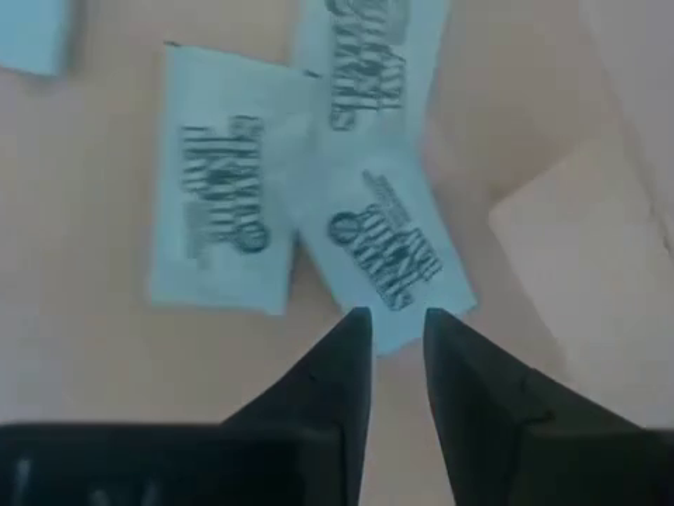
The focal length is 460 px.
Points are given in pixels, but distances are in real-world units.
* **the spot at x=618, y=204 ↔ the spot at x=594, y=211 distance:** 0.008 m.
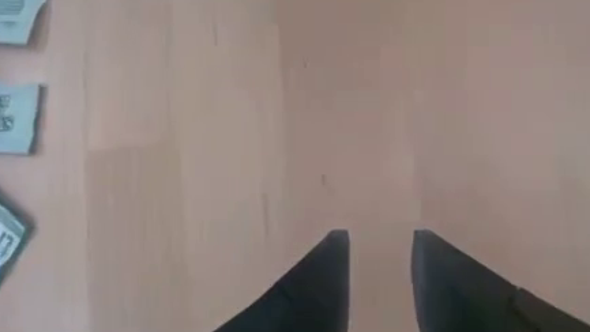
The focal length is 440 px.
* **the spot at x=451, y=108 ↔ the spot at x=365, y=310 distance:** 0.079 m.
